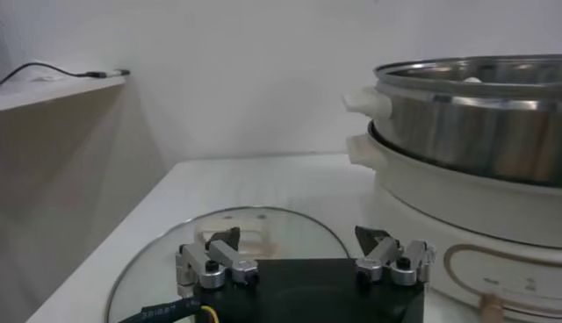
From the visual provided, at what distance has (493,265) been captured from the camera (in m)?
0.25

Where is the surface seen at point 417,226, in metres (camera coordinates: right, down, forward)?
(0.138, 0.064, 0.297)

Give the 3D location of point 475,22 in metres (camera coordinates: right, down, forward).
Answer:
(0.389, -0.288, 0.580)

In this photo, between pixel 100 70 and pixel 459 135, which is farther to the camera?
pixel 100 70

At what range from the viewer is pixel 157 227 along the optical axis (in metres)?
0.45

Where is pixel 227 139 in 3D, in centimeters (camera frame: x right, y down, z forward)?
(-13.6, -5.9, 70.1)

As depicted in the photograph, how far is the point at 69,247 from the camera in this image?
0.84 m

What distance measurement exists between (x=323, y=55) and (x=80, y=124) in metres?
0.60

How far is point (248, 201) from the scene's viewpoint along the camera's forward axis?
51.3cm

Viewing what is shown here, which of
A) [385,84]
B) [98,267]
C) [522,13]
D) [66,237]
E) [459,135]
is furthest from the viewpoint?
[66,237]

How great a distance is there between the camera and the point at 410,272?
0.15 metres

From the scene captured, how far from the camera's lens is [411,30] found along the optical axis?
1.943 feet

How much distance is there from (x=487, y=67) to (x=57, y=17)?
82.5 cm

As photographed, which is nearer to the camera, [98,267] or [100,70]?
[98,267]

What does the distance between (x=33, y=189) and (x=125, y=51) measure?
47.6 cm

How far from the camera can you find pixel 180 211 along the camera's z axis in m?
0.50

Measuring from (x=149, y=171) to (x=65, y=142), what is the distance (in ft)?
0.71

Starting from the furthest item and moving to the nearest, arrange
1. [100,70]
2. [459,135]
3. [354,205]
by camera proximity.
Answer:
[100,70] > [354,205] > [459,135]

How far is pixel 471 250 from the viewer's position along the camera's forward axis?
0.26 metres

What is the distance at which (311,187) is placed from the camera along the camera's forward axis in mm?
548

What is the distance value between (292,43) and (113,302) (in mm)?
548

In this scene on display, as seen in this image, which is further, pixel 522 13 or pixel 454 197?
pixel 522 13

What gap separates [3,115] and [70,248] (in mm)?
403
